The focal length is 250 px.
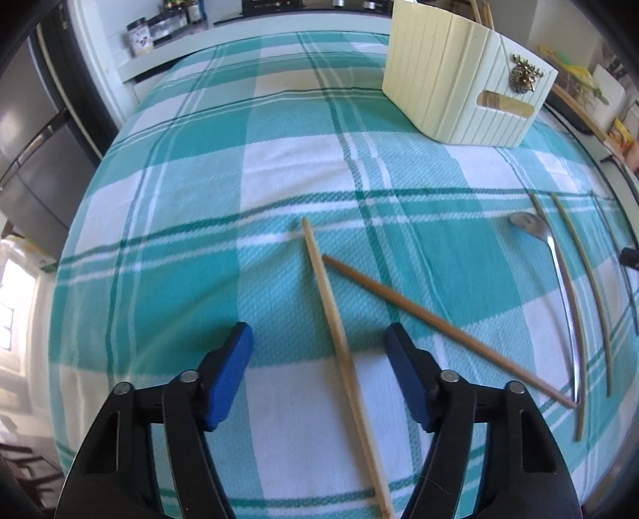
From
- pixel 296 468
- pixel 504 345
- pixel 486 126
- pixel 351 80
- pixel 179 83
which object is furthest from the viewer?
pixel 179 83

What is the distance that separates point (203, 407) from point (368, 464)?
0.277ft

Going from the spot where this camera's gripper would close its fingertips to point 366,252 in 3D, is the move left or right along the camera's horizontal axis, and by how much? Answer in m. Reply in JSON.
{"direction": "right", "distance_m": 0.028}

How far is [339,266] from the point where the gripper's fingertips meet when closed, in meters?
0.04

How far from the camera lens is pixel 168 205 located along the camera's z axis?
15.5cm

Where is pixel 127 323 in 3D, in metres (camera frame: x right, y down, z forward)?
(-0.118, 0.037, 0.118)

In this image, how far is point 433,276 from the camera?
131mm

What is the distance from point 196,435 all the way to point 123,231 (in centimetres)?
17.0

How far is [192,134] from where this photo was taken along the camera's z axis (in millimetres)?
195

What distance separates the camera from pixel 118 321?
0.12m

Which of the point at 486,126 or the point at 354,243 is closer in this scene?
the point at 354,243

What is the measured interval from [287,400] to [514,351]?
13.7 cm

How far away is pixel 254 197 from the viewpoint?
0.16m

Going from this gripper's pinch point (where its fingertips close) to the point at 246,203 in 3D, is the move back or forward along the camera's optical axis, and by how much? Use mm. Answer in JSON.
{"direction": "forward", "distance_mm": 23}

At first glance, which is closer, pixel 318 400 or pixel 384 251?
pixel 318 400

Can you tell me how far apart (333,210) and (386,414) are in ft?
0.39

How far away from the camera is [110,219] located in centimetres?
15.3

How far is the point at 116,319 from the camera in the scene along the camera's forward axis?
0.388ft

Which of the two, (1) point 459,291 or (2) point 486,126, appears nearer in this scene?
(1) point 459,291

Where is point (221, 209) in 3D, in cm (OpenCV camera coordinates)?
(-6.4, -3.6, 15.2)

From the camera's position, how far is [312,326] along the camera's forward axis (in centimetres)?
12.1

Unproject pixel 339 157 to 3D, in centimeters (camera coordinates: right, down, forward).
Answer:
(1.7, -7.9, 17.1)

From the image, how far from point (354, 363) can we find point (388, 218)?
0.291 ft

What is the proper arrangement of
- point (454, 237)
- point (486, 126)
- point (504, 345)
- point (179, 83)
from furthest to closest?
1. point (179, 83)
2. point (486, 126)
3. point (454, 237)
4. point (504, 345)

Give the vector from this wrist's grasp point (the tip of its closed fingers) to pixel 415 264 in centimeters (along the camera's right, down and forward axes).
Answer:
(5.7, -3.5, 0.4)

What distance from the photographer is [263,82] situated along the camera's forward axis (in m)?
0.24

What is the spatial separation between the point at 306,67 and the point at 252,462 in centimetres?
41.0
